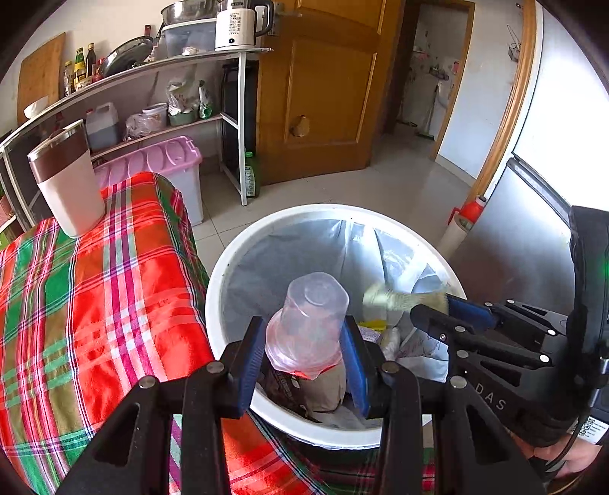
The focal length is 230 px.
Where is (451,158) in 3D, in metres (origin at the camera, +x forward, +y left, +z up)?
(1.814, -1.488, 1.024)

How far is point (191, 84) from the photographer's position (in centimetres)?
72.3

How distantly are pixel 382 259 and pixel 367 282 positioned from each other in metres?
0.038

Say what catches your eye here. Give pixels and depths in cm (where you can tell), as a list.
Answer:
- wrapper (385,297)
- red-green plaid cloth (95,305)
- white-brown tumbler (69,179)
- clear plastic cup (312,316)
- white bin (228,259): 19.8 cm

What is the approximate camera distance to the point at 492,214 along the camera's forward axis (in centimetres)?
45.5

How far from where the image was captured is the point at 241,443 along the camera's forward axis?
0.353 ft

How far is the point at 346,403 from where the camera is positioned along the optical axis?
0.210m

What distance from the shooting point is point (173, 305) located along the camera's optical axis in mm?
162

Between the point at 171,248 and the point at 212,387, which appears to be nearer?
the point at 212,387

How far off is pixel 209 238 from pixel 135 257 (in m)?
0.762

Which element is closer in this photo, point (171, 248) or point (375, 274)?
point (171, 248)

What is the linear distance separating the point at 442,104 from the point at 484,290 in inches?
130.27

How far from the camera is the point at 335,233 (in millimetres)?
276

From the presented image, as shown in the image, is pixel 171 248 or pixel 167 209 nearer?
pixel 171 248

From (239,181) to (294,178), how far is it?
0.330m

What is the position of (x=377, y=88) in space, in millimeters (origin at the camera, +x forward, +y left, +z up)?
(1035, -444, 1003)

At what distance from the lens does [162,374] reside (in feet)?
0.414

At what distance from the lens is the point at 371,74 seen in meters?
0.945
